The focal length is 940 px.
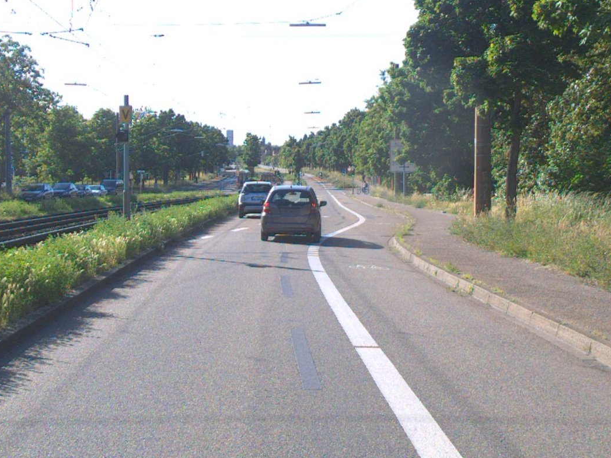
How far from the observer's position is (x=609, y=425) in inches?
254

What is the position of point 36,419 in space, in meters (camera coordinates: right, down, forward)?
(-1.80, 1.21, 6.33)

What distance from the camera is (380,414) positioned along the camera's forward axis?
657 cm

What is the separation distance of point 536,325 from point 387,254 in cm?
1148

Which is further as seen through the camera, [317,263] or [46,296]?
[317,263]

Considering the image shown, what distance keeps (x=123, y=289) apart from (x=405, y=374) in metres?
7.20

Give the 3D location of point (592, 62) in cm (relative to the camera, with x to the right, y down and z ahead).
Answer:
(789, -438, 2595)

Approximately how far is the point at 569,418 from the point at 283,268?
11714 mm

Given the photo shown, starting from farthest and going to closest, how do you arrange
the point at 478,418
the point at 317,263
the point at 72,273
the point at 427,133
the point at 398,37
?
the point at 427,133, the point at 398,37, the point at 317,263, the point at 72,273, the point at 478,418

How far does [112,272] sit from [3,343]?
21.9 ft

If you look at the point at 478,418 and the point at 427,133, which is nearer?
the point at 478,418

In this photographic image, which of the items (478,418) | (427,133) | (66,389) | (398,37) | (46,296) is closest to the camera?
(478,418)

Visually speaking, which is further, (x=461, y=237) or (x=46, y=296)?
(x=461, y=237)

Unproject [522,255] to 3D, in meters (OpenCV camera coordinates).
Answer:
(4.34, 0.50, 19.07)

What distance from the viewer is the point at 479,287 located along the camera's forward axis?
13980 mm

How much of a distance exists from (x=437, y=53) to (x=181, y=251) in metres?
8.30

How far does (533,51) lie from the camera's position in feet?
74.0

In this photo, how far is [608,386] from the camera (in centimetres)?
770

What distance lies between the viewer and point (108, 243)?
15730mm

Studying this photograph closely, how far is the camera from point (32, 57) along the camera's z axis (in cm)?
7448

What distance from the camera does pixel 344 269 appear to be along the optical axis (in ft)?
58.9

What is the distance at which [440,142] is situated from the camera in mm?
56013

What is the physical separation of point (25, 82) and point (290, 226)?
186 feet
